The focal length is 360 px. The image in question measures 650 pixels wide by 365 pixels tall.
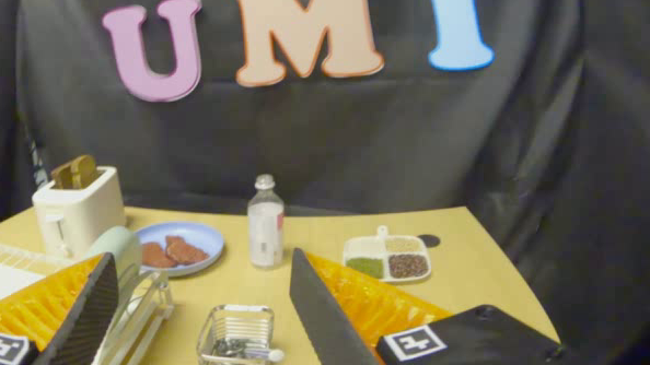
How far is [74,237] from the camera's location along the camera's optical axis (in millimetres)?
532

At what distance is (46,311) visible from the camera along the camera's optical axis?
7.8cm

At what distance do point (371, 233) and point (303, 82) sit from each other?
0.433 m

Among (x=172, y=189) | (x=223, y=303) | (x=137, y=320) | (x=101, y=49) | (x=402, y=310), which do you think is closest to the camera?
(x=402, y=310)

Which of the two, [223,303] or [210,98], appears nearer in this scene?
[223,303]

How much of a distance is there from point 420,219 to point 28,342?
0.784m

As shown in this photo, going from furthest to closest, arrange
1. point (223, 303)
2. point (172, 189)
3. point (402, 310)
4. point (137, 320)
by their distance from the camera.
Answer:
point (172, 189), point (223, 303), point (137, 320), point (402, 310)

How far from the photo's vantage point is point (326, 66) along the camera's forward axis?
818 mm

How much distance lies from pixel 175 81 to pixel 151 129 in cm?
18.0

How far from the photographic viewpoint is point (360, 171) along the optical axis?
0.920 meters

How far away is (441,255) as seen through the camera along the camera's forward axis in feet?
2.135

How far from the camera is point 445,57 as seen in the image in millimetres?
793

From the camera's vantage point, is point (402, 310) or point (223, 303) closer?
point (402, 310)

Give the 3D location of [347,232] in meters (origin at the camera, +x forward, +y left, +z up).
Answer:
(0.753, -0.051, -0.120)

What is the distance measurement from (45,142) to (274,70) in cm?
75.9

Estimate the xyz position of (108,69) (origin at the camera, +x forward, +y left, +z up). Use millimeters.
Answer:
(802, 582, 348)

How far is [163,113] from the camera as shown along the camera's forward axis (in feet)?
2.882

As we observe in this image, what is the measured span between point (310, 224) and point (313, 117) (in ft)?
0.984

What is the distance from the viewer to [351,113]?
33.91 inches

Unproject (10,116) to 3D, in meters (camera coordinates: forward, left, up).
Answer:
(0.745, 0.919, 0.188)

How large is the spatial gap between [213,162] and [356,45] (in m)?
0.512

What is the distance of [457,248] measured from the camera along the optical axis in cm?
66.7

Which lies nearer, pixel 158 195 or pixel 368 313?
pixel 368 313
